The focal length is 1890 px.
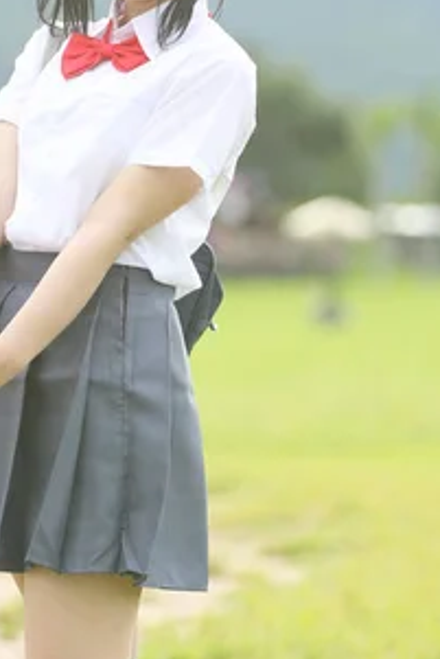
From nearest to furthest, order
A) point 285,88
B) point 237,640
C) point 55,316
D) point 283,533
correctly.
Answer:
point 55,316 < point 237,640 < point 283,533 < point 285,88

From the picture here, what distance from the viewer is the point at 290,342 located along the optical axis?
24204mm

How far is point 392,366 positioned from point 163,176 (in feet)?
56.1

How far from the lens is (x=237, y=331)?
2676cm

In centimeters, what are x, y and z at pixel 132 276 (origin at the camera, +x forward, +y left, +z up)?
(254, 12, 7)

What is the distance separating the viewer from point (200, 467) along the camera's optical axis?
2574 mm

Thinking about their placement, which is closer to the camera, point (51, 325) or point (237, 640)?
point (51, 325)

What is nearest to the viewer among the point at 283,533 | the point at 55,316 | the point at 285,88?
the point at 55,316

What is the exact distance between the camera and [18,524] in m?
2.50

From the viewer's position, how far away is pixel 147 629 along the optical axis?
557 centimetres

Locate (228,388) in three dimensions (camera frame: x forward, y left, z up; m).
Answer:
(16.16, -0.07, -0.50)

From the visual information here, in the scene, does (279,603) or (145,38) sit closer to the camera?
(145,38)

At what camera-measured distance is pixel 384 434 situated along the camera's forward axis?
12.3 m

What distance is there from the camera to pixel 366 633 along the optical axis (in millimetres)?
5515

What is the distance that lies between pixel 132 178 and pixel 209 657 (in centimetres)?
290

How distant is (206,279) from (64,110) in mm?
369

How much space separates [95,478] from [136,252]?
0.31m

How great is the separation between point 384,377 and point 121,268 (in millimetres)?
15325

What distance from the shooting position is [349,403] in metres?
14.7

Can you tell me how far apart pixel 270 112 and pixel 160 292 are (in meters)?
74.8

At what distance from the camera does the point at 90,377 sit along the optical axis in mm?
2486

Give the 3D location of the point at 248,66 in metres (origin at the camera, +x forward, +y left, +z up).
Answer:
(2.58, -0.04, 0.36)

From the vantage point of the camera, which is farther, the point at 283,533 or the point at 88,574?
the point at 283,533
